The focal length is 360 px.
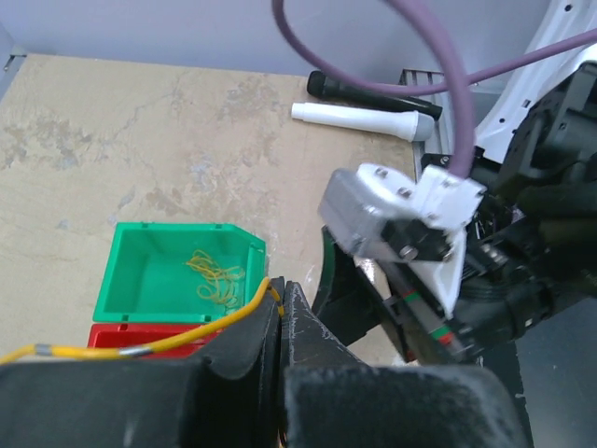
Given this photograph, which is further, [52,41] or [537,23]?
[52,41]

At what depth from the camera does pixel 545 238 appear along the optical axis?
7.00 inches

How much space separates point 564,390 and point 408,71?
56.9cm

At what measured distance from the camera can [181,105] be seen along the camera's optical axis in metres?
0.626

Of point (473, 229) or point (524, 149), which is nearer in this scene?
point (524, 149)

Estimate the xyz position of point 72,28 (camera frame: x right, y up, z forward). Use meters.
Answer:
(-0.417, 0.356, 0.646)

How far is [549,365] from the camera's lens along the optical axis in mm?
464

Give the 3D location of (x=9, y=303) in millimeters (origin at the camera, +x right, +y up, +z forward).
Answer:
(-383, -100, 468)

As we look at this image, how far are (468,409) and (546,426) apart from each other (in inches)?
21.18

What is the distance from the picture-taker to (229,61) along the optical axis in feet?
2.243

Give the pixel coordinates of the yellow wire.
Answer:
(187, 338)

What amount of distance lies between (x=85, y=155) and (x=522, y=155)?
60.0cm

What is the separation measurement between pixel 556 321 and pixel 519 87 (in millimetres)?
319

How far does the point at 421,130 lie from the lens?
1.907 ft

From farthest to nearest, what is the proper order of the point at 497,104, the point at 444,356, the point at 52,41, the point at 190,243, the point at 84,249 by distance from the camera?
the point at 52,41, the point at 84,249, the point at 190,243, the point at 497,104, the point at 444,356

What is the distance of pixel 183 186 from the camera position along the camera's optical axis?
0.557 metres

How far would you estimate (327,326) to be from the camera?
10.02 inches

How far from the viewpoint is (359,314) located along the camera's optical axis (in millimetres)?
262
